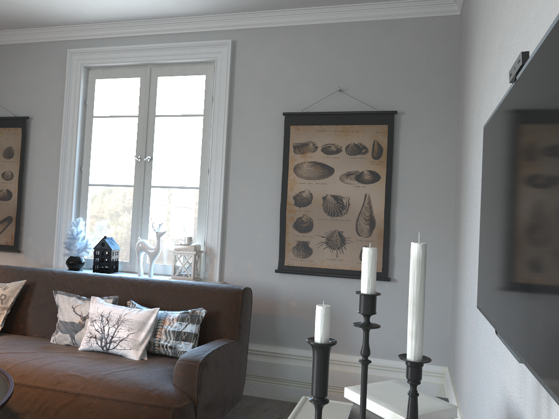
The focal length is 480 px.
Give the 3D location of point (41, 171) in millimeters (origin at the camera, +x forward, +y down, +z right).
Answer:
(4018, -289, -1978)

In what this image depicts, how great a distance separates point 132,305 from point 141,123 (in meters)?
1.58

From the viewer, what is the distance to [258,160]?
3.51m

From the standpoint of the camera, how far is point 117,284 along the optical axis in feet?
10.1

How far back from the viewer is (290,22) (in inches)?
137

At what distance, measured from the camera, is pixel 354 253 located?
3264 millimetres

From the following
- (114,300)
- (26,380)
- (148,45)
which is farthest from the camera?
(148,45)

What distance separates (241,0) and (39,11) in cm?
160

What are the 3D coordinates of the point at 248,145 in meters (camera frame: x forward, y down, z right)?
(3.54, -0.44, -0.23)

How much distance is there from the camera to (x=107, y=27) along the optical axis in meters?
3.85

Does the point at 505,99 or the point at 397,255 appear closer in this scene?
the point at 505,99

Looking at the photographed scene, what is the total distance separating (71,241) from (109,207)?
39 cm

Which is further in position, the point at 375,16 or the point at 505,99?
the point at 375,16

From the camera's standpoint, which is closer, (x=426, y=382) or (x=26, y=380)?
(x=26, y=380)

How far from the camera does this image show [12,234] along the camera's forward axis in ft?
13.2

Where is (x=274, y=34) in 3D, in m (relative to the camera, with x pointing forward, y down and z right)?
(3.53, -1.25, -0.03)

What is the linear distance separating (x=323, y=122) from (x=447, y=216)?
1.04 metres

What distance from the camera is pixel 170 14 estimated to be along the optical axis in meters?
3.61

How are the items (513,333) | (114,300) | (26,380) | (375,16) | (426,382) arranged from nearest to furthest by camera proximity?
(513,333) < (26,380) < (114,300) < (426,382) < (375,16)

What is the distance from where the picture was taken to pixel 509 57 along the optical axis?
1.43m

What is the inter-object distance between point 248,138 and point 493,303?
2.50 meters

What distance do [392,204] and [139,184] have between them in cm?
195

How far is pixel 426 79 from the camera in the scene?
3.23 m
